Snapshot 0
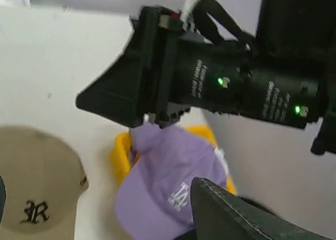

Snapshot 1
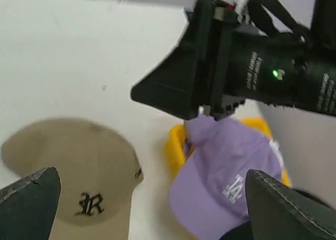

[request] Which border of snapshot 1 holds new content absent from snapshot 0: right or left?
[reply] left
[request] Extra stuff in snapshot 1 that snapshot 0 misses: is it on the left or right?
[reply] left
